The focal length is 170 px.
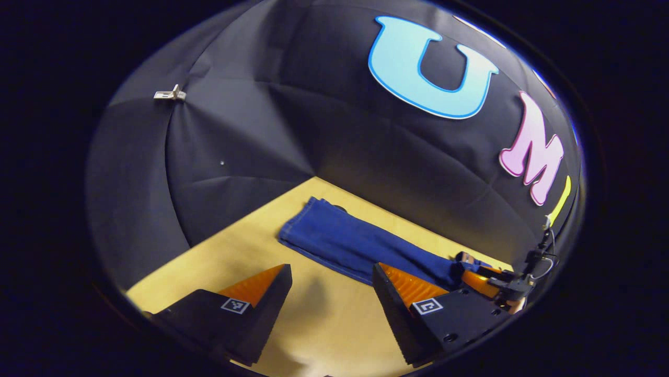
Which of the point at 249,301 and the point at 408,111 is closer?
the point at 249,301

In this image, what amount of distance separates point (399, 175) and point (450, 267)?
338 mm

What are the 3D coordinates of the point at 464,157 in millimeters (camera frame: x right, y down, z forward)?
(324, -95, 316)

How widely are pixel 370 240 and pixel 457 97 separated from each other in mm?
444

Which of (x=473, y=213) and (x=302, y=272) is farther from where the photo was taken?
(x=473, y=213)

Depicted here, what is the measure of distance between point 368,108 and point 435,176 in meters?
0.26

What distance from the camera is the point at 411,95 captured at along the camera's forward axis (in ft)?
0.90

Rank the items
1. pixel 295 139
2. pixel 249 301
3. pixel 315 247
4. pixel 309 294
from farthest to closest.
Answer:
1. pixel 295 139
2. pixel 315 247
3. pixel 309 294
4. pixel 249 301

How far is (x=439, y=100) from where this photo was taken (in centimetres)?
25.7

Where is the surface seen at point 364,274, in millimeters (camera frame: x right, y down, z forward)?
(63, 196, 305)

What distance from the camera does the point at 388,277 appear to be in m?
0.12

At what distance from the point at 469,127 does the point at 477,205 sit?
0.864 ft

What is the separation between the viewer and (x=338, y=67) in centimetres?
28.6

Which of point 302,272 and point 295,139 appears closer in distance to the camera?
point 302,272

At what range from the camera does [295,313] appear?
191 millimetres

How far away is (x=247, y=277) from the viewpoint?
22.4 cm

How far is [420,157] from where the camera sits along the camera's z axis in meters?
0.37

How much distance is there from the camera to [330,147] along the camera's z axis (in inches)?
17.99

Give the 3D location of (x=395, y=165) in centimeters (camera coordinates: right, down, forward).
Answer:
(16.1, -7.6, 41.1)

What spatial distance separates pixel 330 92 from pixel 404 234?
0.51 m

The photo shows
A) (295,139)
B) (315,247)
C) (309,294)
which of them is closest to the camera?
(309,294)

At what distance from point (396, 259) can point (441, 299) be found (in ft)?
1.12

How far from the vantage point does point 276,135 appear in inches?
18.79
